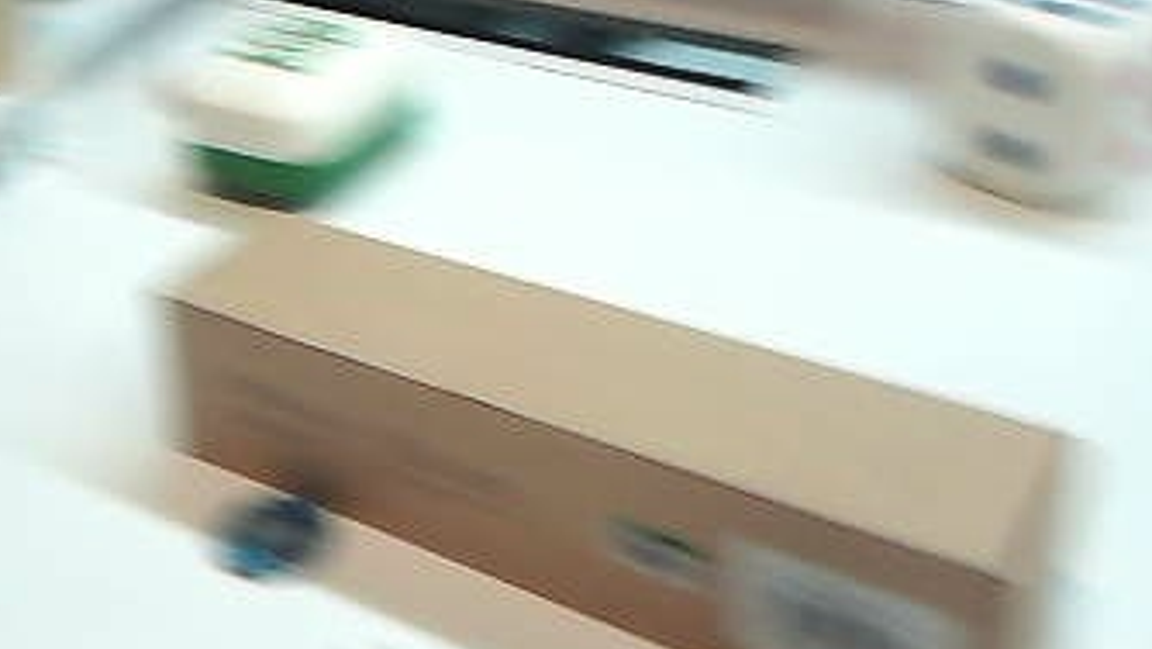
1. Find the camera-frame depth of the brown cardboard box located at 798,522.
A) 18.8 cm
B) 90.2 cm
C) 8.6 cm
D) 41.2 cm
D
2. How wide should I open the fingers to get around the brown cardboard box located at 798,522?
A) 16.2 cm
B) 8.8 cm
B
